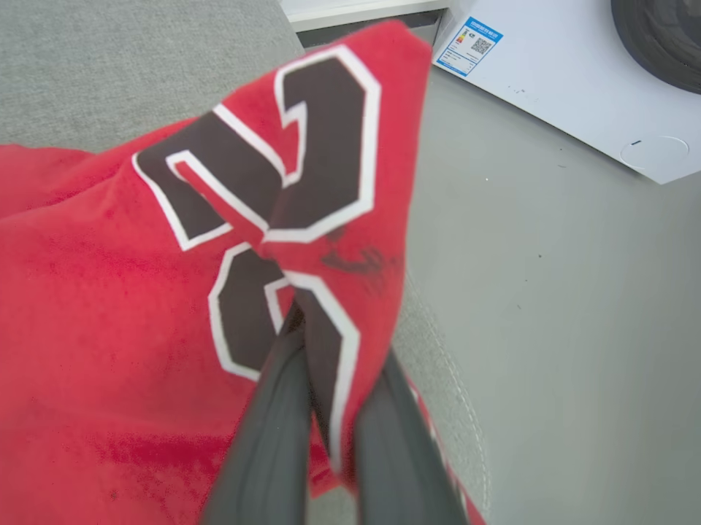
closer one? point column 649, row 347 / the garment at column 45, row 292
=> garment at column 45, row 292
So which is further, point column 105, row 189 or the washing machine at column 592, row 79?
=> washing machine at column 592, row 79
How far away from the viewer does point column 626, row 468 sit in cm?
=> 50.8
Camera-to-point column 85, row 200 range in cm?
=> 13.7
point column 554, row 264 further than 26 cm from cam
=> Yes.
Tell me the distance between the camera and point column 626, row 112. Answer in cm.
=> 53.3
What distance separates point column 509, row 263 from the camera in cm?
=> 54.1
In the actual world, the garment at column 45, row 292 is how far from the washing machine at column 592, row 79 in cm?
=> 65.7
